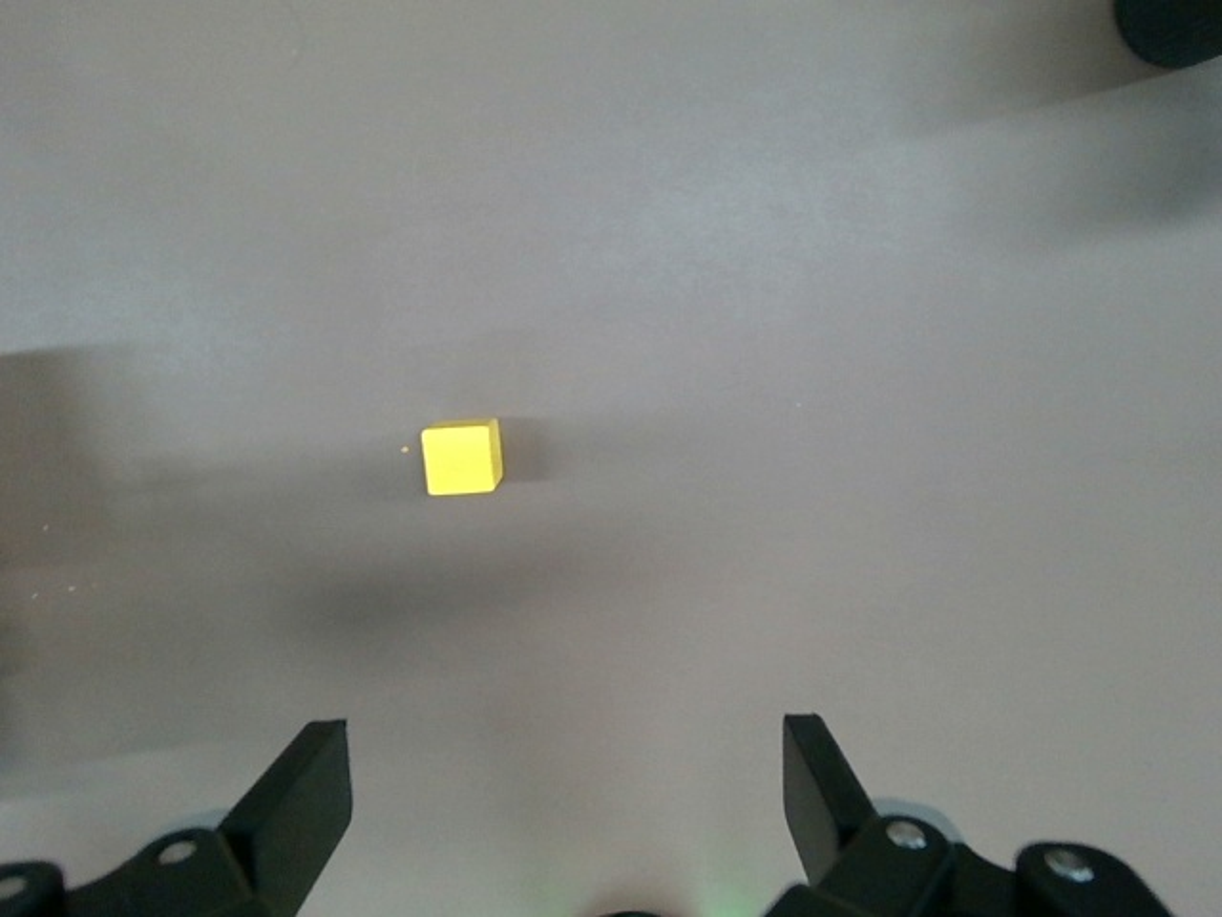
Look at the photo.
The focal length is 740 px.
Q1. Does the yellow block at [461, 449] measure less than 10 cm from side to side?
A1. Yep.

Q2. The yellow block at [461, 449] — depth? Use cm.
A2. 53.4

